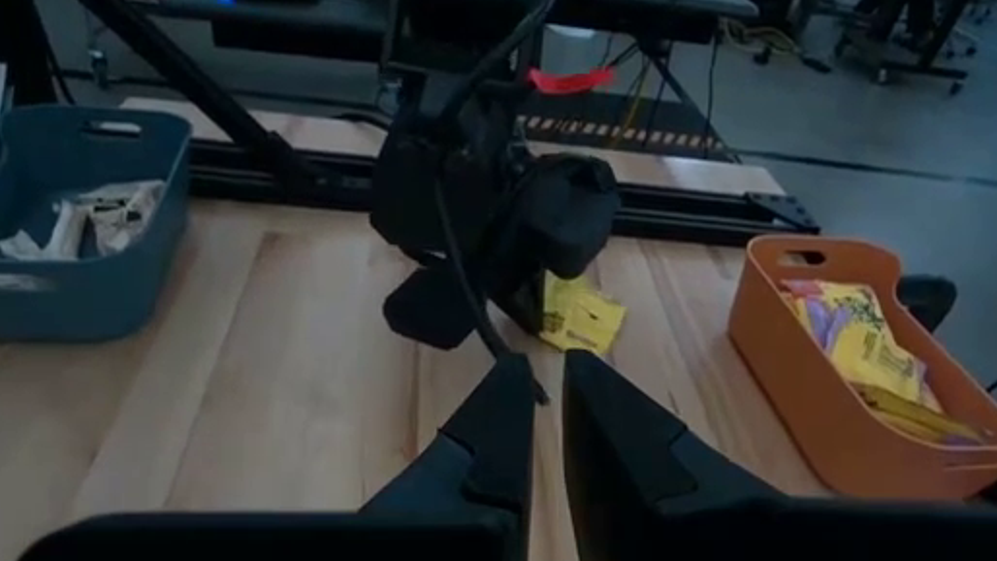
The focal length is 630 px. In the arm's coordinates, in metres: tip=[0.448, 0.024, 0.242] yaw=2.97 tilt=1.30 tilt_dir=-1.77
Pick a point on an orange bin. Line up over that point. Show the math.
Orange bin: at (868, 461)
Going straight down, the gripper lands: below the picture
Error right in the picture ≈ 0.255 m
Error up in the picture ≈ 0.161 m
Picture right, in the arm's axes = (cos(yaw), sin(yaw)) = (cos(2.97), sin(2.97)) = (-0.985, 0.171)
Picture up, in the arm's axes = (-sin(yaw), cos(yaw)) = (-0.171, -0.985)
Move = error right × picture right + error up × picture up = 0.255 × (-0.985, 0.171) + 0.161 × (-0.171, -0.985) = (-0.279, -0.115) m
Target = tip + move = (0.448, 0.024) + (-0.279, -0.115) = (0.169, -0.091) m
Length of the move = √((-0.279)² + (-0.115)²) = 0.302 m
Lined up already (within 0.02 m)? 0.302 ≥ 0.02, so no
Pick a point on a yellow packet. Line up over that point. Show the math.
Yellow packet: at (584, 317)
Going straight down, the gripper lands: below the picture
Error right in the picture ≈ 0.108 m
Error up in the picture ≈ 0.310 m
Picture right, in the arm's axes = (cos(yaw), sin(yaw)) = (cos(2.97), sin(2.97)) = (-0.985, 0.171)
Picture up, in the arm's axes = (-sin(yaw), cos(yaw)) = (-0.171, -0.985)
Move = error right × picture right + error up × picture up = 0.108 × (-0.985, 0.171) + 0.310 × (-0.171, -0.985) = (-0.159, -0.287) m
Target = tip + move = (0.448, 0.024) + (-0.159, -0.287) = (0.289, -0.263) m
Length of the move = √((-0.159)² + (-0.287)²) = 0.328 m
Lined up already (within 0.02 m)? 0.328 ≥ 0.02, so no
